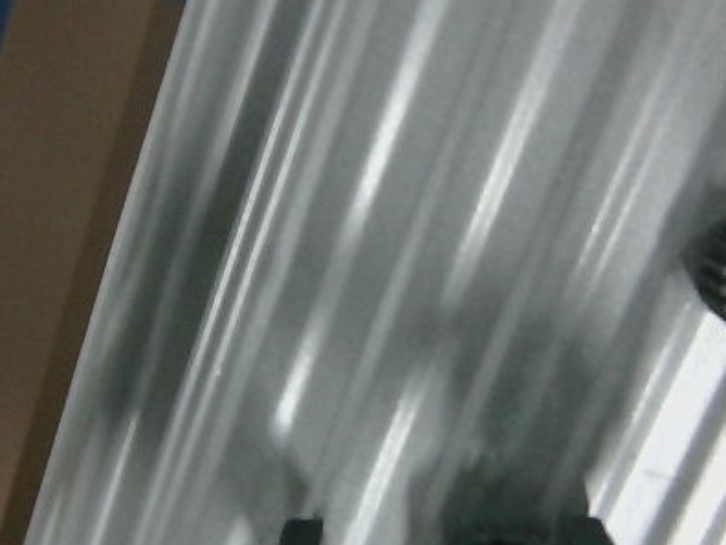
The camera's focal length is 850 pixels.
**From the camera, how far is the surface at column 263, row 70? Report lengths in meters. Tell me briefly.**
Looks like 0.141 m.

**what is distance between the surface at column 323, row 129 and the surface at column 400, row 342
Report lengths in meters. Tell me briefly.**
Looks like 0.039 m.

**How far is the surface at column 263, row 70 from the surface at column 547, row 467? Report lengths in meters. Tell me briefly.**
Roughly 0.085 m.

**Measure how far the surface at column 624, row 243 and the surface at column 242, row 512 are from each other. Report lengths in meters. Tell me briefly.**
Around 0.084 m.

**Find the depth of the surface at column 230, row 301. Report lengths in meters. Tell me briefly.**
0.150 m from the camera.

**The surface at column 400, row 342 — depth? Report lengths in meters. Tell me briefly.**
It's roughly 0.149 m from the lens.

